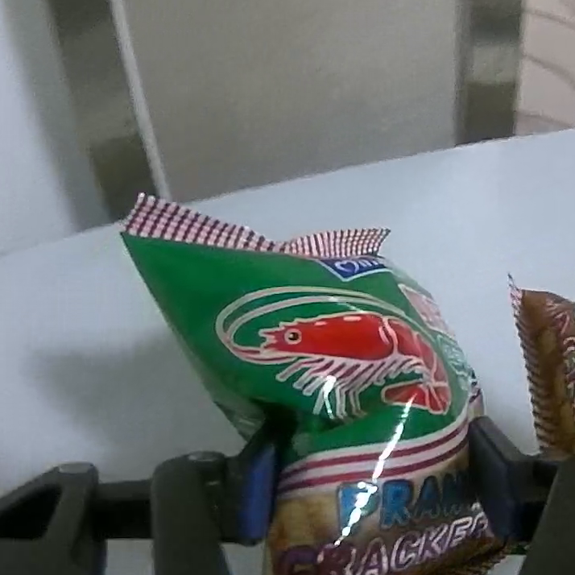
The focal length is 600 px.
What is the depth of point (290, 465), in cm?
11.7
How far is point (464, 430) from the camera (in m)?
0.126
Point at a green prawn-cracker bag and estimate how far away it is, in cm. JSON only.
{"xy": [309, 325], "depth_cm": 12.6}
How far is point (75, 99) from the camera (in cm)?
40.6
